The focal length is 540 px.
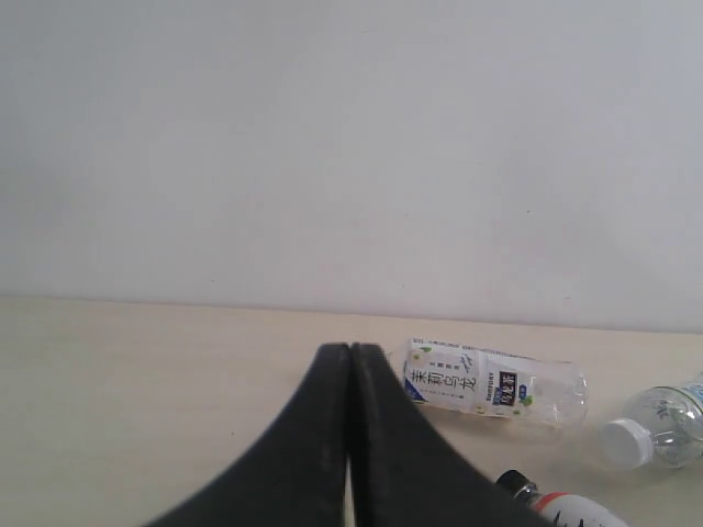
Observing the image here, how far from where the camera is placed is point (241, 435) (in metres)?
0.47

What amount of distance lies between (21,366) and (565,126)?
66.1 centimetres

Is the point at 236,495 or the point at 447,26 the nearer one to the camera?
the point at 236,495

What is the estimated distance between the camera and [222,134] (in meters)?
0.64

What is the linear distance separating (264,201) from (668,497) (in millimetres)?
504

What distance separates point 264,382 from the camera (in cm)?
54.5

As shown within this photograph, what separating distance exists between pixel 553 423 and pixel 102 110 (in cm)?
57.7

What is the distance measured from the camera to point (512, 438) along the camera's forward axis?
0.51 meters

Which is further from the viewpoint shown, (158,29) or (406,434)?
(158,29)

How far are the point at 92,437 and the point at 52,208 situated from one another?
315 mm

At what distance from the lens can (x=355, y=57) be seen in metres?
0.63

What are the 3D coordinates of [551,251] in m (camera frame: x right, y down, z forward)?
(0.277, 0.018, 0.742)

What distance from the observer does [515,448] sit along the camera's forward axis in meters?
0.49

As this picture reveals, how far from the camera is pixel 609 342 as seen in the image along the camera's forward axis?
73.7cm

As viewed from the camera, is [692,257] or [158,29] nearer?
[158,29]

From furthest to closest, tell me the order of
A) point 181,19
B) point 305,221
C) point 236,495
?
point 305,221 → point 181,19 → point 236,495

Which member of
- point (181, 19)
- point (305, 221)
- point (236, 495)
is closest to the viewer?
point (236, 495)

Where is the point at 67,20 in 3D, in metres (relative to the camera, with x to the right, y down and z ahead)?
(-0.298, -0.232, 0.578)

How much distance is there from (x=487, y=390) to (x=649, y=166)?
412 mm

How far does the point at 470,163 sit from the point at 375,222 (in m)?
0.14

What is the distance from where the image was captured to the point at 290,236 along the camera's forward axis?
69.0cm

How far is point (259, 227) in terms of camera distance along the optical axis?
681 millimetres

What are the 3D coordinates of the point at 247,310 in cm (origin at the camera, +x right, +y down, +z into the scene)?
(-13.2, 9.2, 70.0)
